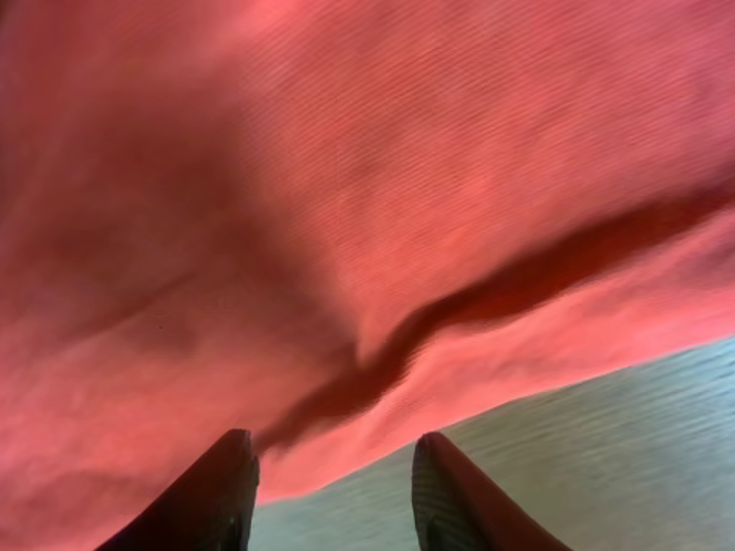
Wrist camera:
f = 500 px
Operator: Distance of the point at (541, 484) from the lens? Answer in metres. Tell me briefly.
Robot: Approximately 0.143 m.
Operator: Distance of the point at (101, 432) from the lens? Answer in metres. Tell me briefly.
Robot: Approximately 0.126 m.
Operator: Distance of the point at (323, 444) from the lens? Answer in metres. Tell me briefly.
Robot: Approximately 0.116 m.
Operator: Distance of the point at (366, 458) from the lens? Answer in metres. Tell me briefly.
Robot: Approximately 0.122 m.
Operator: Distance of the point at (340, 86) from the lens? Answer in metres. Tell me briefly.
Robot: Approximately 0.082 m.
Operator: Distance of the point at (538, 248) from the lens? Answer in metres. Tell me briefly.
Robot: Approximately 0.095 m.
